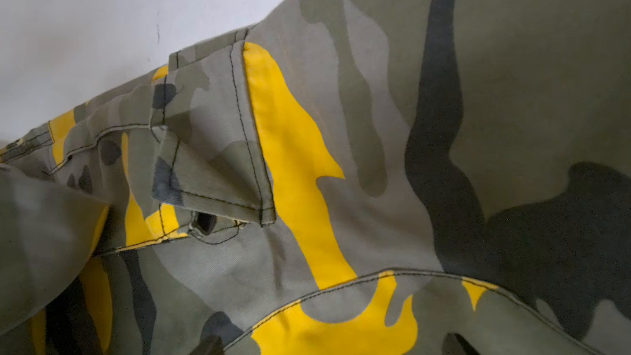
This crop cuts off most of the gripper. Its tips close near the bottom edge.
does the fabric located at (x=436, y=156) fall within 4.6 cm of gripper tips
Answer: nope
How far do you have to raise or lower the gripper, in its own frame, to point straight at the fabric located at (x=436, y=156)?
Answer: up by 4.8 cm
